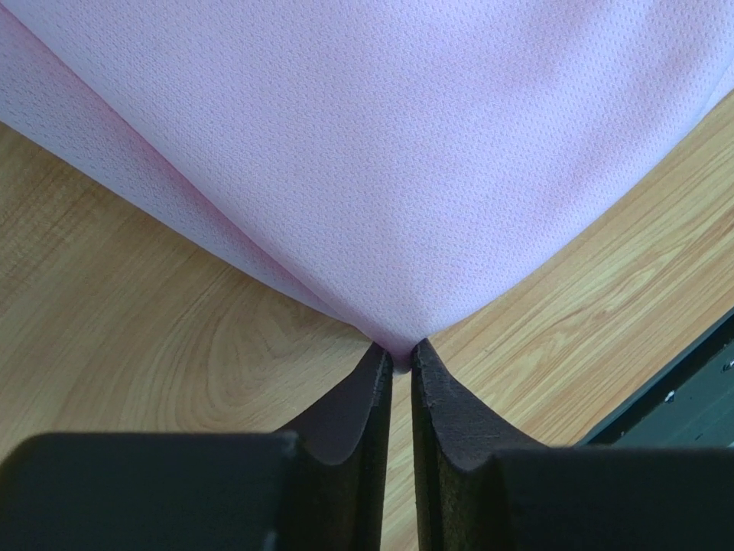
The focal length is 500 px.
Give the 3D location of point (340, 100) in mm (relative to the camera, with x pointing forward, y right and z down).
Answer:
(109, -6, -38)

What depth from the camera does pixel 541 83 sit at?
0.12 meters

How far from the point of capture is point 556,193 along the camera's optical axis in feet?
0.45

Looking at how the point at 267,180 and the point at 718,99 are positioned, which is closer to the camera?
the point at 267,180

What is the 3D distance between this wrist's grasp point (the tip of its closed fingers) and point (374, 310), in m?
0.02

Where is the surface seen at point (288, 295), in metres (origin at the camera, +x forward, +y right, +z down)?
(0.131, -0.020, 0.005)

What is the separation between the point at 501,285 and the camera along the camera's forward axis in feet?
0.48

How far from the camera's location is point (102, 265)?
0.369 feet

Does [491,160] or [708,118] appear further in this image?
[708,118]

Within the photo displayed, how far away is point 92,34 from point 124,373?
0.08 m

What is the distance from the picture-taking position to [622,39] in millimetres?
121

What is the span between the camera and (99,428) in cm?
13.5

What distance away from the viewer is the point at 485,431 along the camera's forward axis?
77mm

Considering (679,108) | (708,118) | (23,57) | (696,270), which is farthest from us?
(696,270)

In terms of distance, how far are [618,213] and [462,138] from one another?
76mm

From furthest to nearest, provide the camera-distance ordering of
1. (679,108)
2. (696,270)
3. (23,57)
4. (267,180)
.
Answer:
(696,270), (679,108), (267,180), (23,57)

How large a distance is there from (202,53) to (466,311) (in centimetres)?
9.5

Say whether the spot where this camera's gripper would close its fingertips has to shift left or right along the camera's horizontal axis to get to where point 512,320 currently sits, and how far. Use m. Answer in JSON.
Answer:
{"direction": "right", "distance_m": 0.041}

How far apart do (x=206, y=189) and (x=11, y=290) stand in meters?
0.04

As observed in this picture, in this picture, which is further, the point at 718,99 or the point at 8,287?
the point at 718,99

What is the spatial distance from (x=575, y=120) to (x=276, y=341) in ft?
0.33

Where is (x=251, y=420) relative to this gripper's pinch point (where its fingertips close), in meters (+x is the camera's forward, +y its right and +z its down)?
(0.004, -0.045, 0.024)

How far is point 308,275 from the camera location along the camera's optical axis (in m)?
0.13

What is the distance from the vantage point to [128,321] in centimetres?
12.1

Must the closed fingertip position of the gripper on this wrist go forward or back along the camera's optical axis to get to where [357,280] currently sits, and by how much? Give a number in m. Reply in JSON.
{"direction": "back", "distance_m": 0.018}

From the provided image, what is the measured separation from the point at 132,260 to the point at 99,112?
0.03 m

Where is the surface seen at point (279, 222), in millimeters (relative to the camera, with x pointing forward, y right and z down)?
(117, -20, -12)
